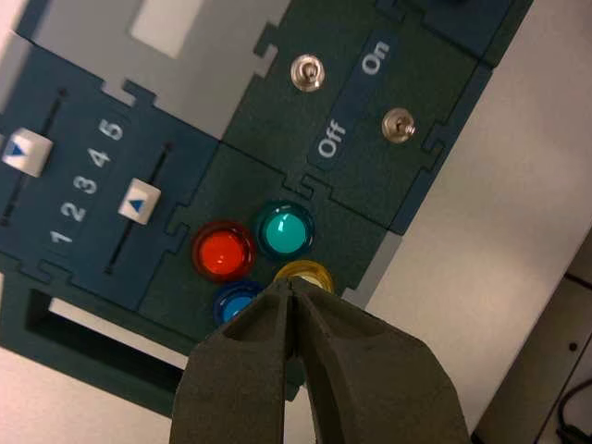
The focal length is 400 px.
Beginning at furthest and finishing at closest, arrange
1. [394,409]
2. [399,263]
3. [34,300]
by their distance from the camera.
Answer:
[399,263] → [34,300] → [394,409]

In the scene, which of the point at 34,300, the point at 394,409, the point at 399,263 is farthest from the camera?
the point at 399,263

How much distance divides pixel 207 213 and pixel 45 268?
87 mm

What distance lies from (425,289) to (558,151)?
0.484ft

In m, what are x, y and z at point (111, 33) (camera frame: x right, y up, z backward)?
(-0.088, 0.090, -0.185)

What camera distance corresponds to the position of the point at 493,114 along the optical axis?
0.313 m

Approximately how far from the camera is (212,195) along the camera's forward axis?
0.202 m

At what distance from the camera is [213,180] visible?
0.201 m

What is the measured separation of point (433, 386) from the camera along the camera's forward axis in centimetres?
7.3

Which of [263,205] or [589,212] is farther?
[589,212]

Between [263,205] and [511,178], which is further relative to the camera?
[511,178]

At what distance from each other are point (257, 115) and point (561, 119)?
25.4 cm

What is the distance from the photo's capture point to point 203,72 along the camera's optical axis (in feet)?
0.637

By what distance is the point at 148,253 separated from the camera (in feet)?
0.657

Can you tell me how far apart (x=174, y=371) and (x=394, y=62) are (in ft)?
0.684

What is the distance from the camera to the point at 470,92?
0.218 meters

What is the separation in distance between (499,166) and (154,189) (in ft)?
0.851

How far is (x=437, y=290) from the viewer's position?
0.324 metres

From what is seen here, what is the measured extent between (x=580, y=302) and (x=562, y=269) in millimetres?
152

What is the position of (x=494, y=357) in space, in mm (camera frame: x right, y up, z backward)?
(162, -112, -341)

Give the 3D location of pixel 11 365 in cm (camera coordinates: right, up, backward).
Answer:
(-21.1, -10.7, -27.8)

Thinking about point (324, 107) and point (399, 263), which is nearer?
point (324, 107)

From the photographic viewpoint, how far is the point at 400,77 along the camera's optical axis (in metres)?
0.210
